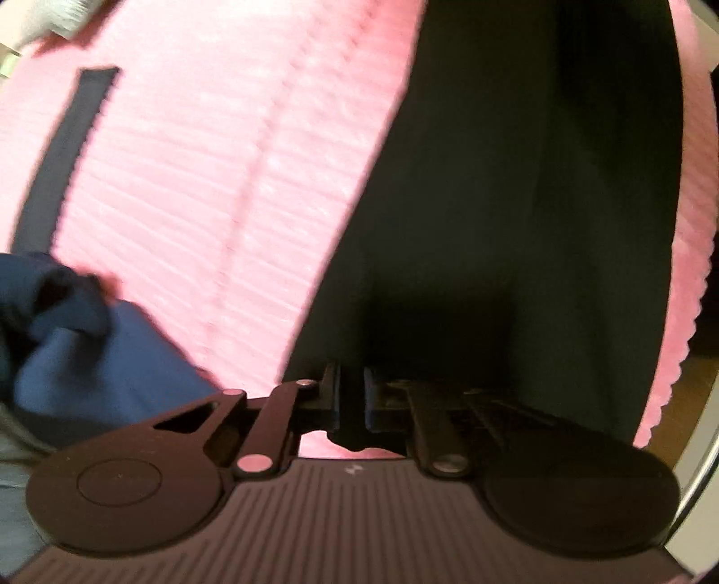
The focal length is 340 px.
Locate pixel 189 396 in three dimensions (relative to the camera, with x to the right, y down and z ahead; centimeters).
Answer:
(-11.6, 6.9, 20.4)

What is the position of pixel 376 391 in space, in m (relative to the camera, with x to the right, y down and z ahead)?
(0.006, 0.031, 0.107)

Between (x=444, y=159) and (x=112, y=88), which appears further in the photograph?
(x=112, y=88)

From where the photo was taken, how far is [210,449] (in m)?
0.065

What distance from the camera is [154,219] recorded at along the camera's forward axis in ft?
0.733

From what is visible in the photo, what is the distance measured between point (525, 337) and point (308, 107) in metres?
0.200

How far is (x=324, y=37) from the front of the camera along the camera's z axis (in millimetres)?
200

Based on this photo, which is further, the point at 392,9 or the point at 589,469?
the point at 392,9

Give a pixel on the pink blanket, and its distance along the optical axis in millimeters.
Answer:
[216,171], 214 millimeters

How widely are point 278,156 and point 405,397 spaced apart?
0.578 ft

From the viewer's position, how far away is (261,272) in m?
0.207

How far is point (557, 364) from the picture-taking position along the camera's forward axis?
0.165 m

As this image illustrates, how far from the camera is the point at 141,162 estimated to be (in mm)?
228

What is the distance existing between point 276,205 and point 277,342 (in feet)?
0.285

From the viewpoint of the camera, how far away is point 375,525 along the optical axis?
0.046 meters

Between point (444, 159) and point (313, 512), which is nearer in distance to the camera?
point (313, 512)

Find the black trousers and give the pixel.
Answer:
(517, 189)

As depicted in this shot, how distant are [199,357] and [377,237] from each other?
0.148 m

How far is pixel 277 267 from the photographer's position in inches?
8.07
